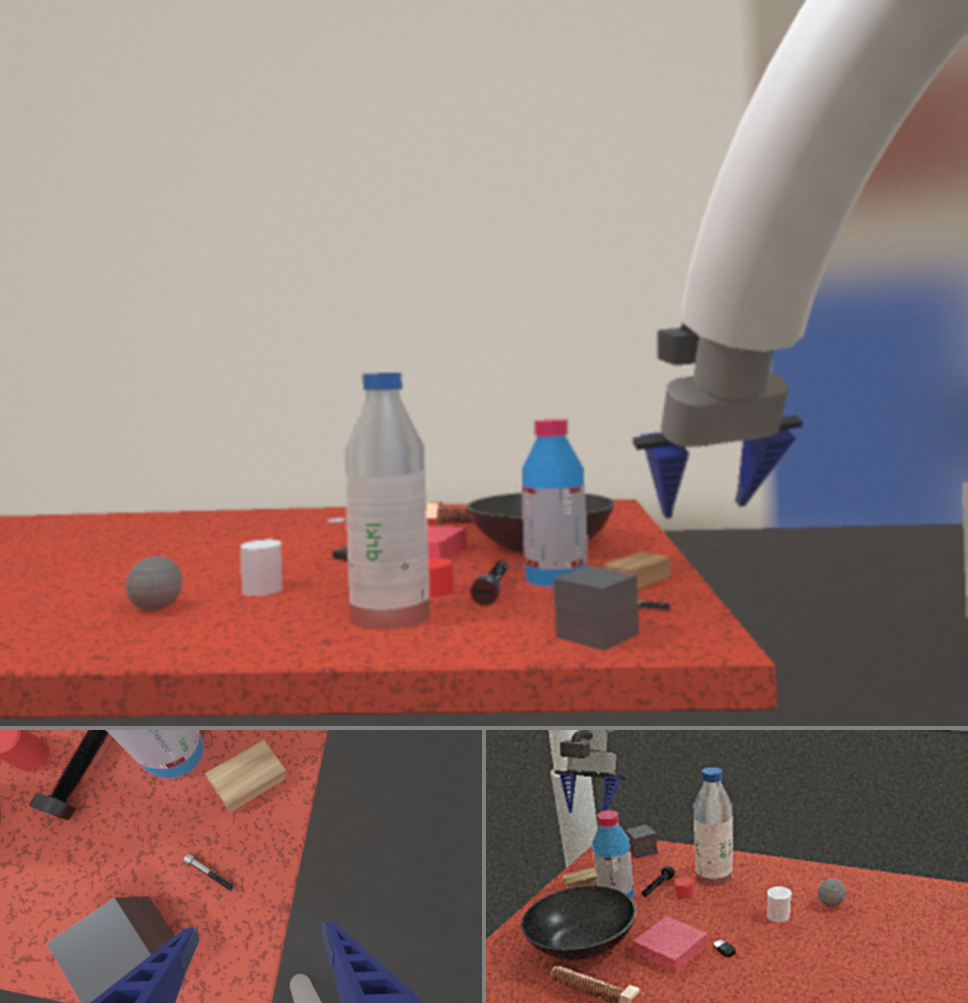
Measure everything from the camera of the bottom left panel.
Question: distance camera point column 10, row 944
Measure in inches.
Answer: It's about 7.8 inches away.

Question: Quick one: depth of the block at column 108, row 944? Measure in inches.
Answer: Approximately 5.8 inches.

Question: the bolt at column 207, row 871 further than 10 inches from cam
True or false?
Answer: False.

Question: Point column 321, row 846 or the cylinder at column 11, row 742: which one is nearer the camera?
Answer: The cylinder at column 11, row 742 is in front.

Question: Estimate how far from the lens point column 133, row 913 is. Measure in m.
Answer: Close to 0.157 metres.

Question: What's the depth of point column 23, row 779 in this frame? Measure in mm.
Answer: Close to 210 millimetres.

